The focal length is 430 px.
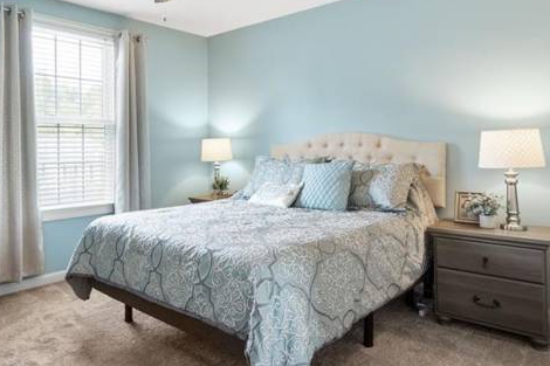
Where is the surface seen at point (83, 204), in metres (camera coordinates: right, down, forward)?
(-1.87, 0.21, 4.05)

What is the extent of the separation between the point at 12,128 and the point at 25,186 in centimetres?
52

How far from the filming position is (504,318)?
3.01m

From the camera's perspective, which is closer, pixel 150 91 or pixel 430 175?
pixel 430 175

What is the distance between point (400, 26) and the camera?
3.79 m

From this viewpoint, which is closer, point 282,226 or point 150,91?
point 282,226

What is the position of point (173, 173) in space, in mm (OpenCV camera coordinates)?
(-1180, -114, 4912)

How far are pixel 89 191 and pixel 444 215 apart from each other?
317cm

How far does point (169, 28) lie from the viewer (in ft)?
15.4

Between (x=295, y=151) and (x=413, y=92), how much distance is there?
122 cm

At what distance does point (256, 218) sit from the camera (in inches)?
117

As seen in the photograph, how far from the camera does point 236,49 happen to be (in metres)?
4.93

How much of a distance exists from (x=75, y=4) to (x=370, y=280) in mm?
3476

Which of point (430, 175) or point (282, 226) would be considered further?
point (430, 175)

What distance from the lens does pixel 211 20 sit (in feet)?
14.8

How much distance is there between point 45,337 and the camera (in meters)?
2.74

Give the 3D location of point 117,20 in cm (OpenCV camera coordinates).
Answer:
(-162, -168, 416)

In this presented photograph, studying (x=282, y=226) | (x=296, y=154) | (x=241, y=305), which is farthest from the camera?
(x=296, y=154)

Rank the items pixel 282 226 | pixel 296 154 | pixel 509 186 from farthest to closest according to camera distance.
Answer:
pixel 296 154 → pixel 509 186 → pixel 282 226

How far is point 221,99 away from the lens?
512 centimetres

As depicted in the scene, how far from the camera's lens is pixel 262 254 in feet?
6.81

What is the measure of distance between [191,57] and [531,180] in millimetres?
3551

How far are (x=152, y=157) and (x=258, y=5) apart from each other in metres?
1.95
